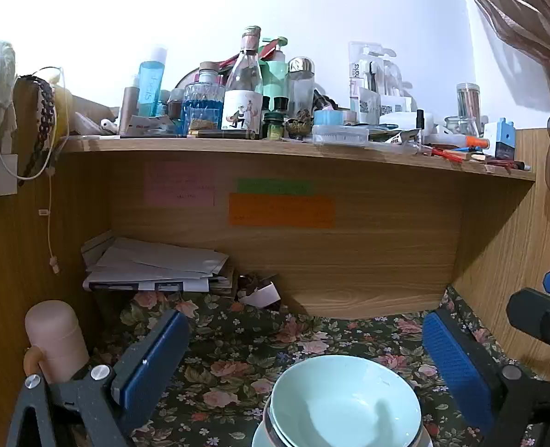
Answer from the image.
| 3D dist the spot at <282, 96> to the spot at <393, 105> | 0.22 metres |
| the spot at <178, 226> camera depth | 0.54 metres |
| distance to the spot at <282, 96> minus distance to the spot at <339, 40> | -0.08 metres |
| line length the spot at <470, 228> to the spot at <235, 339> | 0.55 metres |
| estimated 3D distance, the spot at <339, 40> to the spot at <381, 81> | 0.14 metres |
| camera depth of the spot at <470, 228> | 0.53 metres |
